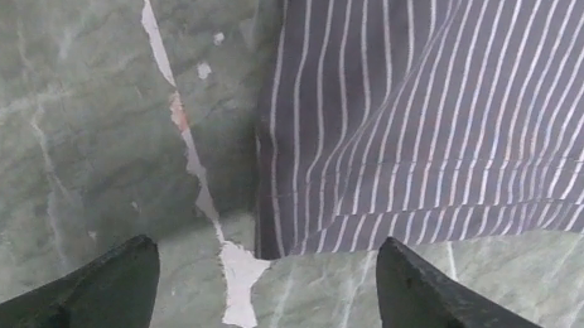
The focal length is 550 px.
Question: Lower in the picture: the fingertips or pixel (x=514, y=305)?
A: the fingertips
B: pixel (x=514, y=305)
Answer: B: pixel (x=514, y=305)

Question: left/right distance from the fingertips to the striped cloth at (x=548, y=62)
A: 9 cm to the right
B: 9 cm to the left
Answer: A: 9 cm to the right

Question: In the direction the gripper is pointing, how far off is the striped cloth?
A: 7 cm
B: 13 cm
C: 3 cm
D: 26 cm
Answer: A: 7 cm

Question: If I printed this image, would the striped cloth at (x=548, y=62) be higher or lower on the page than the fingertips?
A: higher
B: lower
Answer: A: higher

